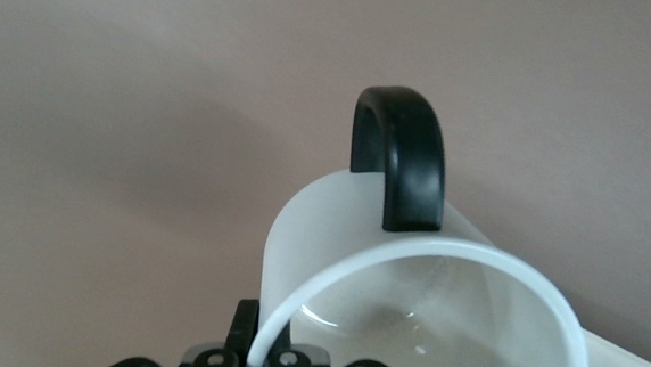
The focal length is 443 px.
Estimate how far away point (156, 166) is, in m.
0.36
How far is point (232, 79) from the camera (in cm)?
35.1
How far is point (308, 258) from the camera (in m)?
0.13
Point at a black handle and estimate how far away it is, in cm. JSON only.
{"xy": [399, 157], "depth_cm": 11.8}
